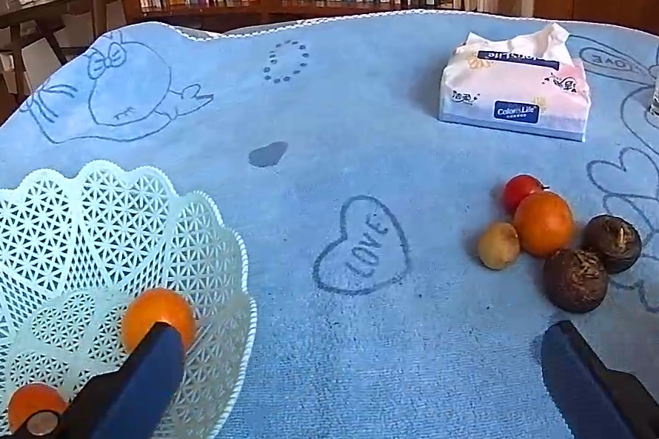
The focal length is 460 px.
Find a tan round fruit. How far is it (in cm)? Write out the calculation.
Location: (501, 241)
Endpoints: (482, 262), (515, 229)
Size in the image = sqrt((515 - 482)^2 + (262 - 229)^2) = 47 px
Actual size: about 2.7 cm
Distance = focal length * actual size / size in the image = 460 * 2.7 / 47 = 26.4 cm
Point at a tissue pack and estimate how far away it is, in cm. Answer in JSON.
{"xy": [526, 84], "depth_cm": 34.4}
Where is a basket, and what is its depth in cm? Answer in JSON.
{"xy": [15, 298], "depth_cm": 21.9}
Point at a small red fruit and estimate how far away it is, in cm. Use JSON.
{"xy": [521, 185], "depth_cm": 28.6}
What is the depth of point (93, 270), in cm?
24.7
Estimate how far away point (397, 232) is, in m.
0.286
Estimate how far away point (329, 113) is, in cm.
39.9
